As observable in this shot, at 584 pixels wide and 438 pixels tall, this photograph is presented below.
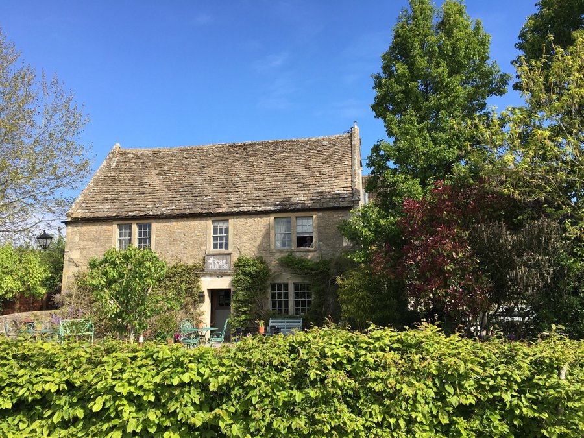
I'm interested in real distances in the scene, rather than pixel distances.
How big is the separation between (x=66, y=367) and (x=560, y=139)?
36.4 ft

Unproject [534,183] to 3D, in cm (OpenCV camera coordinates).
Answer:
(585, -85, 1030)

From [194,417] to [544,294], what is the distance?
28.4 ft

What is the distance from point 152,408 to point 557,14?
15056 millimetres

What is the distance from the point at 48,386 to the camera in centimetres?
516

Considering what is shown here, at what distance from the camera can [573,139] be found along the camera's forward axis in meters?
9.58

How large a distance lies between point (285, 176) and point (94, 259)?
11199 mm

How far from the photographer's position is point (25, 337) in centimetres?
645

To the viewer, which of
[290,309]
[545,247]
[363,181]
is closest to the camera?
[545,247]

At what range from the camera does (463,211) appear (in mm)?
11477

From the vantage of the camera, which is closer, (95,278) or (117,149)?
(95,278)

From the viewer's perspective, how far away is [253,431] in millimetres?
4699

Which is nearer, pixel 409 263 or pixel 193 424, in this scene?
pixel 193 424

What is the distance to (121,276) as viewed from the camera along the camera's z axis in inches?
444

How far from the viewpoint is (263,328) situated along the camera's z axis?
16.1 m

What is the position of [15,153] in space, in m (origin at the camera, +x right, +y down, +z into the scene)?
(-11.95, -2.83, 18.42)

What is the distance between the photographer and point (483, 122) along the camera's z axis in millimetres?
13289

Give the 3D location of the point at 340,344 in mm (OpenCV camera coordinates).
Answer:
(578, 1486, 5039)

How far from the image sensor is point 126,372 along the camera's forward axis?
496 cm

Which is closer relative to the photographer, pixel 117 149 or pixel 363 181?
pixel 117 149

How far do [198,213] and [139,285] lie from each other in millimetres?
8621

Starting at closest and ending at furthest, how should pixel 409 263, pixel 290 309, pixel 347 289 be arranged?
pixel 409 263 → pixel 347 289 → pixel 290 309

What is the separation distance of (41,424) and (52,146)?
16.8m
